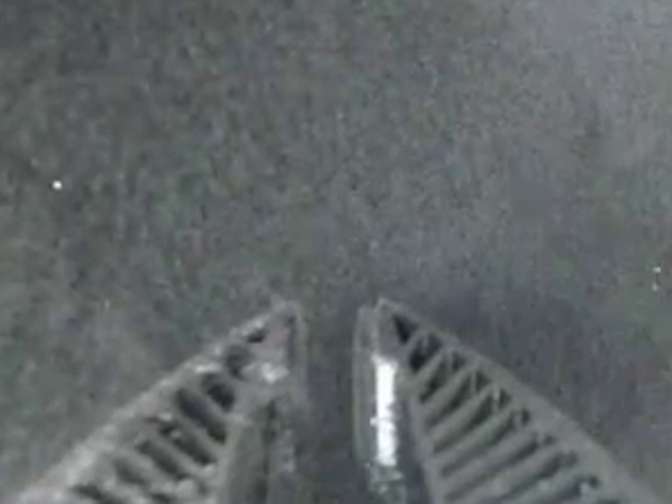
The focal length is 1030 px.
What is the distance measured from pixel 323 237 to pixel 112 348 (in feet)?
0.114

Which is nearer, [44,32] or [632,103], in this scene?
[44,32]

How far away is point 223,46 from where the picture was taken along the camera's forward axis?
0.156m

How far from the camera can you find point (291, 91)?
6.25 inches

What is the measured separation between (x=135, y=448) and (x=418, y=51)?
0.087 meters

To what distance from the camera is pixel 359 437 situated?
0.145 meters

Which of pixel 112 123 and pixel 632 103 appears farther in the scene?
pixel 632 103

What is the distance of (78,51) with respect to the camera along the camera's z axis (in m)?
0.150

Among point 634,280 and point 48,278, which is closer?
point 48,278

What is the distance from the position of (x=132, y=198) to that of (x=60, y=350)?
0.023m

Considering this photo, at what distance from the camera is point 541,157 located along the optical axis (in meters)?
0.171

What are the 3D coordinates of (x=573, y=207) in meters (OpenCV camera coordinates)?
(0.040, -0.007, 0.171)

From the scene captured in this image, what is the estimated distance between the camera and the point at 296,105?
0.159m

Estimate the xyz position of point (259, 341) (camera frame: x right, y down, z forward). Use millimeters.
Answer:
(-9, 11, 129)

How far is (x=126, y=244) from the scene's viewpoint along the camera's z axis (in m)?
0.149

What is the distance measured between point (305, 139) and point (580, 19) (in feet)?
0.182

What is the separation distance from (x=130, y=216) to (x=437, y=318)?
4.9 centimetres

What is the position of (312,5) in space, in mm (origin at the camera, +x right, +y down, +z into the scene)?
(-4, -39, 161)

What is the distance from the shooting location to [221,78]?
156 millimetres

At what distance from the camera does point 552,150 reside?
0.171 m

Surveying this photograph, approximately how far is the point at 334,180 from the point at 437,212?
18 mm
